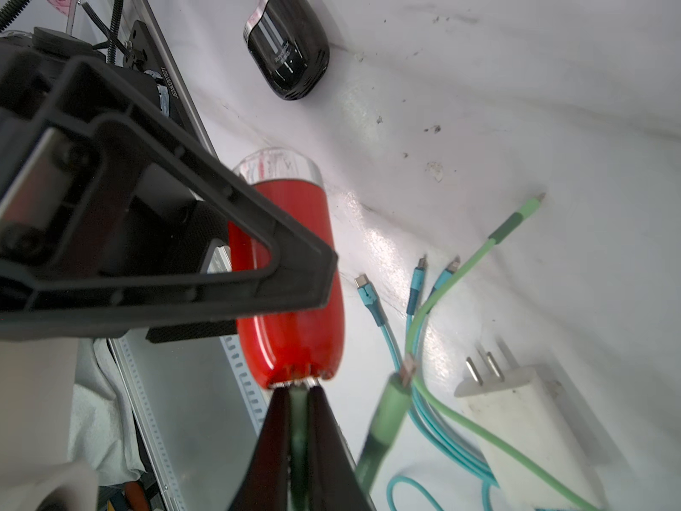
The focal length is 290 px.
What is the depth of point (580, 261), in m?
0.150
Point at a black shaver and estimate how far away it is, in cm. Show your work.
Location: (286, 58)
Edge pixels: (255, 62), (321, 26)
Apparent size = sqrt((321 - 255)^2 + (62 - 26)^2) = 75 px
Physical size ≈ 5.5 cm
Depth = focal length * physical size / apparent size = 290 * 5.5 / 75 = 21.3 cm
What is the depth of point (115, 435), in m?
0.779
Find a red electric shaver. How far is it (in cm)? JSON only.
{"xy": [288, 319], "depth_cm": 7.4}
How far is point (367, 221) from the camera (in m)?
0.220
